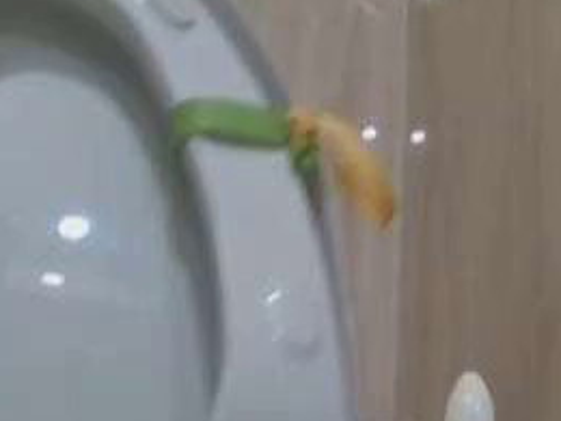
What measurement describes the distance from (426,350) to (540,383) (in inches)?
8.23

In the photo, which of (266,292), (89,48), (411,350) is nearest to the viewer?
(266,292)

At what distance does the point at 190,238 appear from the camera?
51.8 cm

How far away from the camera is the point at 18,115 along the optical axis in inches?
20.59

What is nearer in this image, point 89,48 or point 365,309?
point 89,48

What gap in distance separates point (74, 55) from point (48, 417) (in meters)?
0.205

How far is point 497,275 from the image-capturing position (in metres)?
0.800

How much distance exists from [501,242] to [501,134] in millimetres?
107

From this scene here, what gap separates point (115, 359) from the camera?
48.2cm

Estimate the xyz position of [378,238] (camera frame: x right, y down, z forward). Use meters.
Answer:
(0.137, 0.029, 0.982)

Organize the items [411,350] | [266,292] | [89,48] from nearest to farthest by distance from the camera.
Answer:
[266,292]
[89,48]
[411,350]

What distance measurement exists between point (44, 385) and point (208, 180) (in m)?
0.140

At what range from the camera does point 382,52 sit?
41.53 inches

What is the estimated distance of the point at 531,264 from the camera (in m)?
0.750

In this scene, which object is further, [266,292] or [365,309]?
[365,309]

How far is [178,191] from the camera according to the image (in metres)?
0.532

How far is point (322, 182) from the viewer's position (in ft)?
1.760

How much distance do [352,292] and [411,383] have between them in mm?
120

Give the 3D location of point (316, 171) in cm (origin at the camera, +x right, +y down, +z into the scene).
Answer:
(2.8, -2.1, 53.9)

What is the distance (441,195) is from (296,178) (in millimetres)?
444

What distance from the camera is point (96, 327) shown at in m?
0.486

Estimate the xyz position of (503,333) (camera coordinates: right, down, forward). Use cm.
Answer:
(25.3, 10.5, 76.9)
